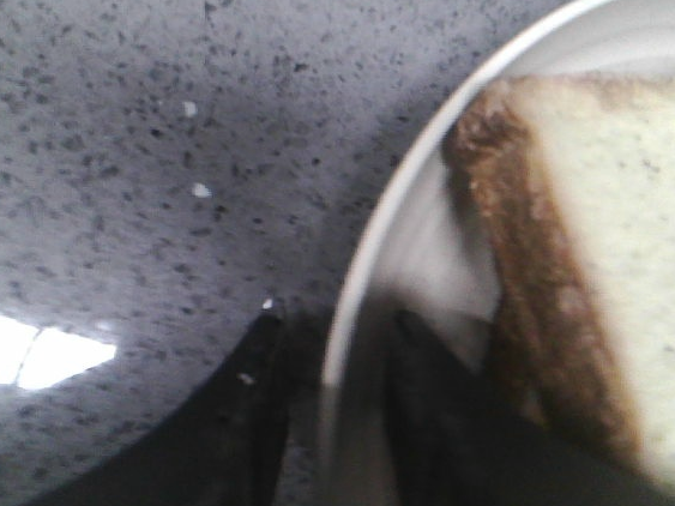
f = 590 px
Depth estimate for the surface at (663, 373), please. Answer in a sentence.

The surface at (663, 373) lies at roughly 9.5 centimetres from the camera.

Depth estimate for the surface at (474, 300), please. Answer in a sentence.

The surface at (474, 300) lies at roughly 13.7 centimetres from the camera.

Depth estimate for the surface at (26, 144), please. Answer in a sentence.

The surface at (26, 144) lies at roughly 11.5 centimetres from the camera.

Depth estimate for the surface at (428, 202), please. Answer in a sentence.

The surface at (428, 202) lies at roughly 12.2 centimetres from the camera.

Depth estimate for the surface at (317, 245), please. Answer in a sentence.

The surface at (317, 245) lies at roughly 13.0 centimetres from the camera.

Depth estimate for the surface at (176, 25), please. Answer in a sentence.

The surface at (176, 25) lies at roughly 12.2 centimetres from the camera.

